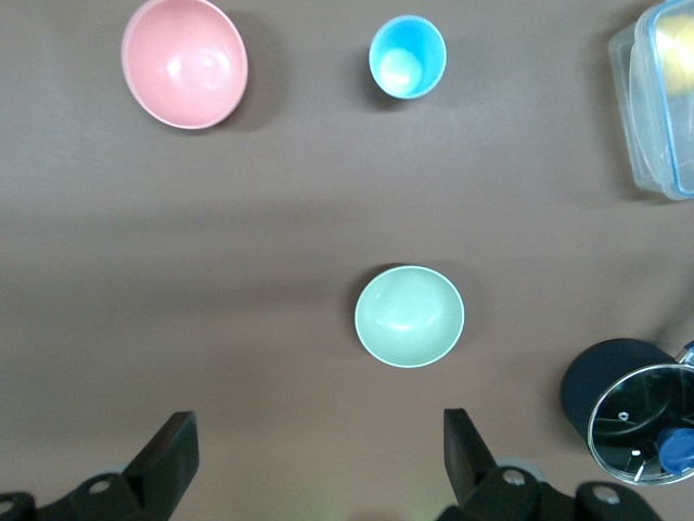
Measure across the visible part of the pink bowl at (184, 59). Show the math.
Actual size ≈ 13.6 cm
Edge pixels: (123, 64), (247, 64)
Apparent size = 247 − 123 = 124 px
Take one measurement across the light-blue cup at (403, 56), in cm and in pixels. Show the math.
Actual size ≈ 8.1 cm
Edge pixels: (369, 56), (446, 56)
Apparent size = 446 − 369 = 77 px
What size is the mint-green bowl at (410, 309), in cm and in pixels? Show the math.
Actual size ≈ 13.7 cm
Edge pixels: (372, 354), (447, 279)
Apparent size = √((447 − 372)² + (354 − 279)²) = 106 px
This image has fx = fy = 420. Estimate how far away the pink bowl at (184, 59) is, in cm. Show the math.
Depth = focal length × actual size ÷ apparent size = 420 × 13.6 ÷ 124 = 46.1 cm
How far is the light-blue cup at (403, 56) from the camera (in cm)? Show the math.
Depth = focal length × actual size ÷ apparent size = 420 × 8.1 ÷ 77 = 44.2 cm
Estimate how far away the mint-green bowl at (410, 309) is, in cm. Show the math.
Depth = focal length × actual size ÷ apparent size = 420 × 13.7 ÷ 106 = 54.3 cm
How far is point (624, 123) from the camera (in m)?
0.499
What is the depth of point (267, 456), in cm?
63.4
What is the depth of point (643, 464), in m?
0.534
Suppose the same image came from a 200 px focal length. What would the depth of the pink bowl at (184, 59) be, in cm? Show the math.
Depth = focal length × actual size ÷ apparent size = 200 × 13.6 ÷ 124 = 21.9 cm
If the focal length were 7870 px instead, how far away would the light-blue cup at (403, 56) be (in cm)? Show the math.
Depth = focal length × actual size ÷ apparent size = 7870 × 8.1 ÷ 77 = 827.9 cm
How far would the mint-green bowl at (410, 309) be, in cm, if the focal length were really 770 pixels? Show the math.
Depth = focal length × actual size ÷ apparent size = 770 × 13.7 ÷ 106 = 99.5 cm
